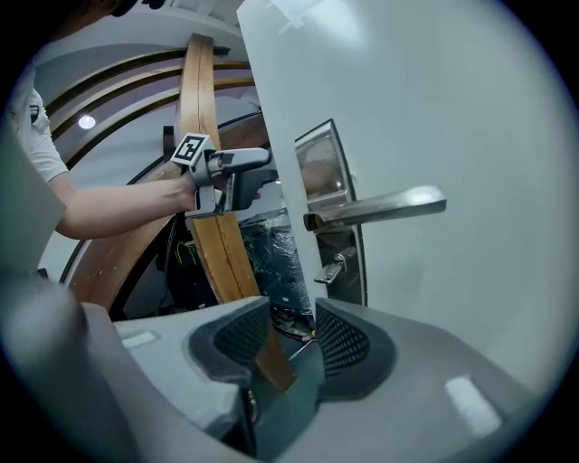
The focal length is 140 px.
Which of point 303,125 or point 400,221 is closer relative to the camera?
point 400,221

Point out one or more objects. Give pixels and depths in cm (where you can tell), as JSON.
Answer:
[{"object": "small key", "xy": [330, 269]}, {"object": "handle", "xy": [380, 209], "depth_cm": 9.5}]

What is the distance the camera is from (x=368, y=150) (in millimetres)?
137

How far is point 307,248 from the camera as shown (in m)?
0.247

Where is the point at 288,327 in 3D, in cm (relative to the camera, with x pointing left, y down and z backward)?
(1.5, 75.9, -92.4)

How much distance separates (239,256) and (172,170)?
44.9 cm

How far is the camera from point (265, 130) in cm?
81.6

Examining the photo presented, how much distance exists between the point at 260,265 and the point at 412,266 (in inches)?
35.97

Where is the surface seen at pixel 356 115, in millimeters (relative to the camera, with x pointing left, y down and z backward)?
(-83, -142, -130)

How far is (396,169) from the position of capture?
123 mm

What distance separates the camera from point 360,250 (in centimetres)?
17.6

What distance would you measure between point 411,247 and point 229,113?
311.2 centimetres

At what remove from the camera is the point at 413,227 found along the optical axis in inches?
4.96

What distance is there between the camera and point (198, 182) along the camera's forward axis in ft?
0.692

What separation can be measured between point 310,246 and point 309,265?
0.040m

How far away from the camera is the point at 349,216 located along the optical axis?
11.4cm

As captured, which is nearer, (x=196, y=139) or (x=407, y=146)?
(x=407, y=146)

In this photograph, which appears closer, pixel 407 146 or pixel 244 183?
pixel 407 146
